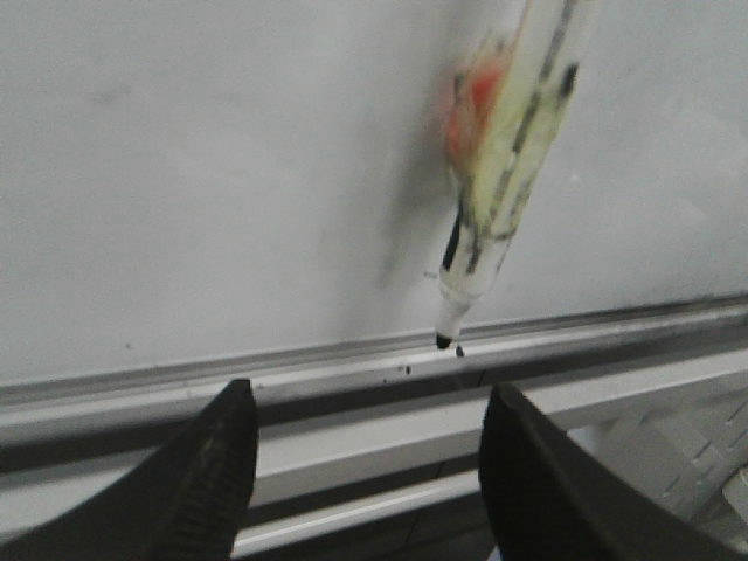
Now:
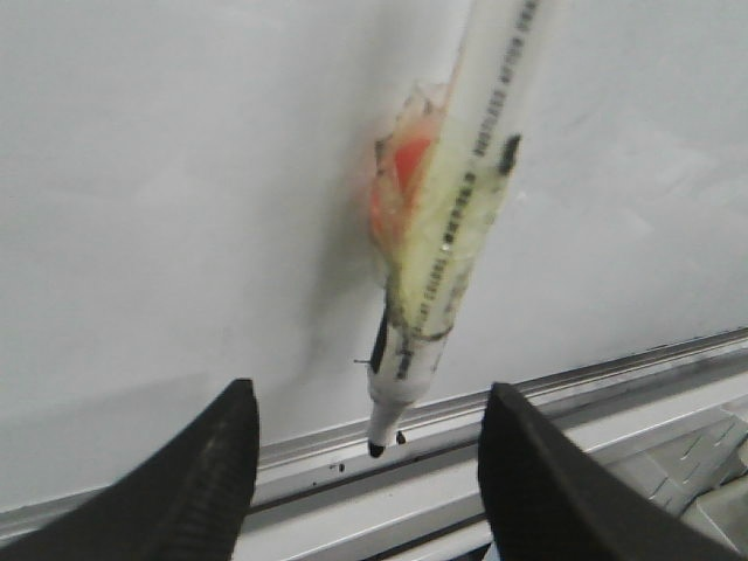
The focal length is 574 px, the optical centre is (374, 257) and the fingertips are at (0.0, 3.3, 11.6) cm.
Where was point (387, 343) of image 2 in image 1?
[459, 243]
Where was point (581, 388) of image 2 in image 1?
[628, 327]
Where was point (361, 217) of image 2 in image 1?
[439, 141]
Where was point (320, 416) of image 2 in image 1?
[393, 321]
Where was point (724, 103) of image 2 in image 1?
out of view
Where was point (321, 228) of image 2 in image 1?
[405, 151]
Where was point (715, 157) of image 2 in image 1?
out of view
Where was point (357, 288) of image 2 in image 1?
[430, 208]
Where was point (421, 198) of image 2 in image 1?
[493, 117]
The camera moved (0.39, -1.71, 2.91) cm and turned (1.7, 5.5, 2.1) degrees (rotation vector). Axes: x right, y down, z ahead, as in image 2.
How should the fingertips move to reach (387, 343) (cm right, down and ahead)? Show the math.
In image 1: (459, 243)
Lens distortion: small
With the camera's turn undone = (459, 243) rotated by (-1.7, -5.5, -2.1) degrees = (403, 258)
Shift in y = 258 - 343 = -85 px
Pixels from centre = 258 - 257 = 1 px
Depth = (focal length * move down - pixels from centre * move ahead) / shift = (574 * (-1.71) - 1 * 2.91) / (-85) = (-981.54 - 2.91) / (-85) = -984.45 / (-85) = 11.6 cm
Right of the camera = (x - centre x) * depth / focal length = (387 - 374) * 11.6 / 574 = 0.3 cm
Down from the camera = (y - centre y) * depth / focal length = (343 - 257) * 11.6 / 574 = 1.7 cm
Offset = (right, down, depth) - fingertips = (0.3, 1.7, 11.6) - (0.0, 3.3, 11.6) = (0.3, -1.6, 0.0) cm
If I closed now, would that point be between the fingertips? maybe
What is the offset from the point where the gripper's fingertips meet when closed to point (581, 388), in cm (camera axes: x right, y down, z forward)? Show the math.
In image 1: (628, 327)
Lens distortion: small
With the camera's turn undone = (628, 327) rotated by (-1.7, -5.5, -2.1) degrees = (568, 333)
Shift in y = 333 - 388 = -55 px
Pixels from centre = 333 - 257 = 76 px
Depth = (focal length * move down - pixels from centre * move ahead) / shift = (574 * (-1.71) - 76 * 2.91) / (-55) = (-981.54 - 221.16) / (-55) = -1202.7 / (-55) = 21.9 cm
Right of the camera = (x - centre x) * depth / focal length = (581 - 374) * 21.9 / 574 = 7.9 cm
Down from the camera = (y - centre y) * depth / focal length = (388 - 257) * 21.9 / 574 = 5.0 cm
Offset = (right, down, depth) - fingertips = (7.9, 5.0, 21.9) - (0.0, 3.3, 11.6) = (7.9, 1.7, 10.3) cm
If I closed now, would that point be between the fingertips? no
